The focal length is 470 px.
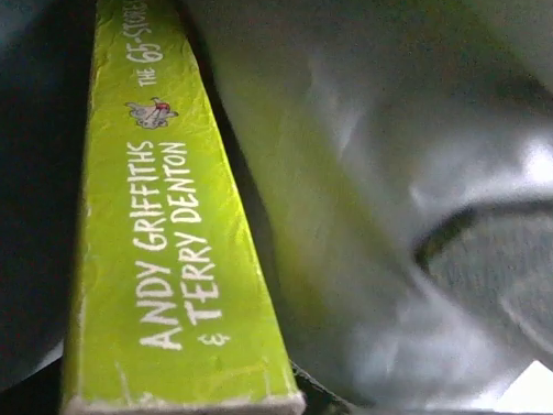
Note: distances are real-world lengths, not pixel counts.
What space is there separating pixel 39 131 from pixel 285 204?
11.4 cm

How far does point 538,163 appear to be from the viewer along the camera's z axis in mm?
70

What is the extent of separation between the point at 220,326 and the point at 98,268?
19 millimetres

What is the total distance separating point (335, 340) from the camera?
94mm

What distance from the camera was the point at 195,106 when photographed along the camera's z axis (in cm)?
9.7

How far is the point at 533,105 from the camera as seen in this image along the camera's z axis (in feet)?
0.217

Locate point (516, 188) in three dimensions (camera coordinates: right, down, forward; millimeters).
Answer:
(34, -2, 72)

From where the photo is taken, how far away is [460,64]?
69 mm

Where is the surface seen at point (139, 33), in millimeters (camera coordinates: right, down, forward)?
(-35, -44, 117)

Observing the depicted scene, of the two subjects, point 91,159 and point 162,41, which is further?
point 162,41

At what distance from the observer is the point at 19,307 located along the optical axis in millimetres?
149

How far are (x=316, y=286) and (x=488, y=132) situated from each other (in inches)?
1.59

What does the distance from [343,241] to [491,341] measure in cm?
3.0

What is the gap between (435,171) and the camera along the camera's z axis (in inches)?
2.87

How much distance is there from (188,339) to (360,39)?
5.3cm

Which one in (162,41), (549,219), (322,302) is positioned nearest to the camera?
(549,219)

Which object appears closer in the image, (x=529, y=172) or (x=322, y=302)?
(x=529, y=172)

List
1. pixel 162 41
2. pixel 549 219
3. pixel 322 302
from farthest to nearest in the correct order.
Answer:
1. pixel 162 41
2. pixel 322 302
3. pixel 549 219

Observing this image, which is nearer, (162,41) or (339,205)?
(339,205)

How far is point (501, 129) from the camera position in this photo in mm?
69

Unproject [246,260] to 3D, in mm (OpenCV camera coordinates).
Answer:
(-5, 8, 69)

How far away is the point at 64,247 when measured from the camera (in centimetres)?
16.5

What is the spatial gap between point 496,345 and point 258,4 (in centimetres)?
7.5
